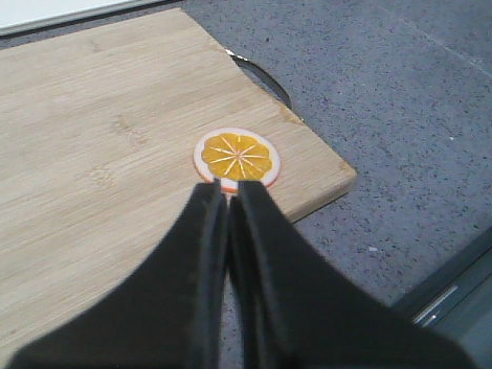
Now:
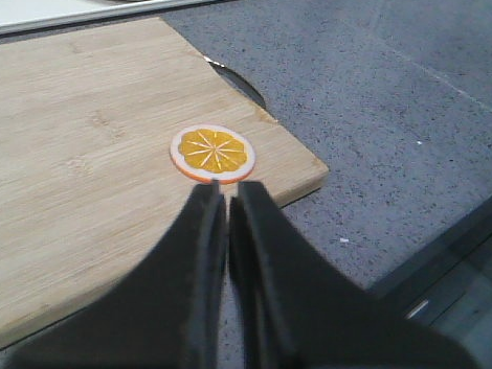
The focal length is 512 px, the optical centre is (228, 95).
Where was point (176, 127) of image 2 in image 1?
[199, 130]
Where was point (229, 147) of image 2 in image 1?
[254, 153]
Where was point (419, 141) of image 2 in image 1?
[451, 137]
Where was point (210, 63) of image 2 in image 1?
[233, 57]
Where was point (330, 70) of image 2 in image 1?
[357, 59]
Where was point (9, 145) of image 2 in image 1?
[33, 156]
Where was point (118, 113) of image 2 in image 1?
[141, 117]
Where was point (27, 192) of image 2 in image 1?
[52, 207]
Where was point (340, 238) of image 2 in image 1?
[369, 247]
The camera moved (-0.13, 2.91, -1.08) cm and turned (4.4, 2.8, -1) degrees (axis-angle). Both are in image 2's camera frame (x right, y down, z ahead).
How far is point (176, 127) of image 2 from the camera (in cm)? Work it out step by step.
In image 1: (199, 130)
Lens distortion: small
Without the rotation = (199, 130) rotated by (-4.4, -2.8, 1) degrees = (172, 169)
Shift in y = 169 - 127 = 42 px
Pixels from centre = 169 - 95 = 74 px
Depth = (focal length × move down - pixels from centre × move ahead) / shift = (512 × 2.91 - 74 × (-1.08)) / 42 = (1489.92 - (-79.92)) / 42 = 1569.84 / 42 = 37.4 cm
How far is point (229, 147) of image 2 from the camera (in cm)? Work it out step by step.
In image 1: (254, 153)
Lens distortion: small
Without the rotation = (254, 153) rotated by (-4.4, -2.8, 1) degrees = (228, 193)
Shift in y = 193 - 147 = 46 px
Pixels from centre = 193 - 95 = 98 px
Depth = (focal length × move down - pixels from centre × move ahead) / shift = (512 × 2.91 - 98 × (-1.08)) / 46 = (1489.92 - (-105.84)) / 46 = 1595.76 / 46 = 34.7 cm
